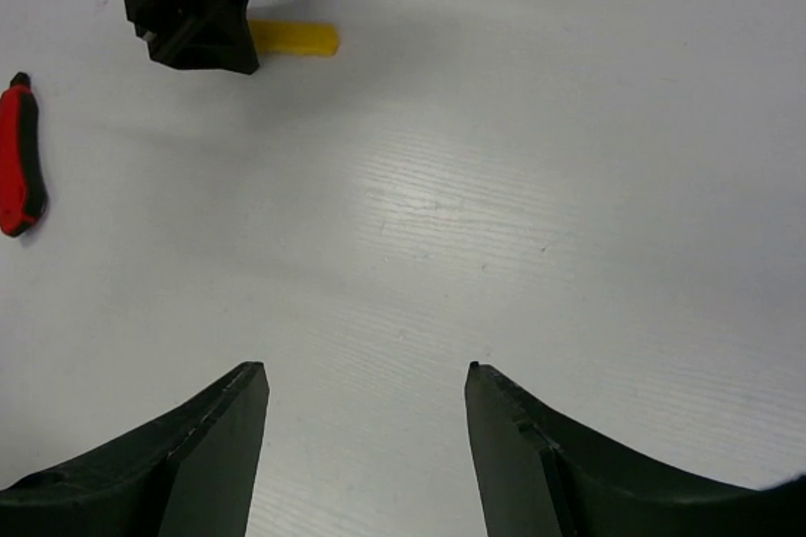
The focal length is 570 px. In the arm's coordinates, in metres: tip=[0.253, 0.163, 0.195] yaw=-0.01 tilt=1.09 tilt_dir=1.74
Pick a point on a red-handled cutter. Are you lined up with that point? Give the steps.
Red-handled cutter: pixel (18, 177)
Spot straight below the gripper: (480, 395)
Offset right in the picture ≈ -0.363 m
Offset up in the picture ≈ 0.179 m
Picture right, in the arm's axes = (cos(yaw), sin(yaw)) = (cos(-0.01), sin(-0.01)) = (1.000, -0.010)
Picture up, in the arm's axes = (-sin(yaw), cos(yaw)) = (0.010, 1.000)
Move = offset right · picture right + offset up · picture up = -0.363 · (1.000, -0.010) + 0.179 · (0.010, 1.000) = (-0.361, 0.183) m
Goal = tip + move = (0.253, 0.163) + (-0.361, 0.183) = (-0.108, 0.346) m
Distance to move = √((-0.361)² + 0.183²) = 0.405 m
Lined up (within 0.02 m)? 0.405 ≥ 0.02, so no
